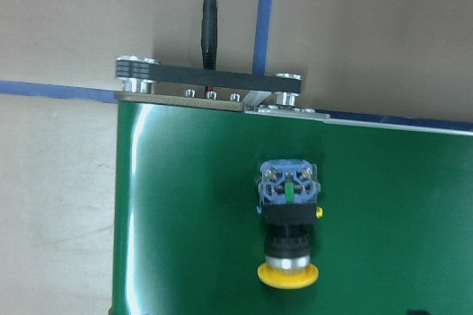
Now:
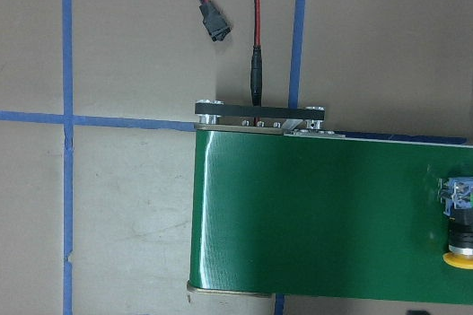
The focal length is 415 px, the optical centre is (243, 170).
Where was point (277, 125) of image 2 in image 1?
[236, 97]
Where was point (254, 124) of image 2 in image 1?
[203, 95]
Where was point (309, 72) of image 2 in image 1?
[281, 27]
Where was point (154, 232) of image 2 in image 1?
[70, 238]
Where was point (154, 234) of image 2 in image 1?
[70, 241]
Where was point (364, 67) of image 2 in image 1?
[354, 24]
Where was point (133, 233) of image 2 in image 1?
[40, 239]
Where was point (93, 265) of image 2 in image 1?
out of view
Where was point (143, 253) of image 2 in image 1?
[55, 265]
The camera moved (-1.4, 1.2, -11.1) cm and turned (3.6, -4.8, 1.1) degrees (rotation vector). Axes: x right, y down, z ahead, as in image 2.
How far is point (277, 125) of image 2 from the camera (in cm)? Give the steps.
Same point in image 1: (236, 97)
Lens distortion: small
With the camera's turn undone = (236, 97) rotated by (-3.6, 4.8, -1.1) degrees = (270, 123)
Shift in x = 270 - 277 = -7 px, too small to triangulate
Depth by eye ≈ 38.2 cm
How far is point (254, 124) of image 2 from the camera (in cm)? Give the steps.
Same point in image 1: (203, 95)
Lens distortion: small
With the camera's turn undone = (203, 95) rotated by (-3.6, 4.8, -1.1) degrees = (237, 122)
Shift in x = 237 - 254 = -17 px
Pixels from centre = 237 - 243 = -6 px
Depth = (focal length * move right - pixels from centre * move ahead) / shift = (415 * (-1.4) - (-6) * (-11.1)) / (-17) = (-581 - 66.6) / (-17) = -647.6 / (-17) = 38.1 cm
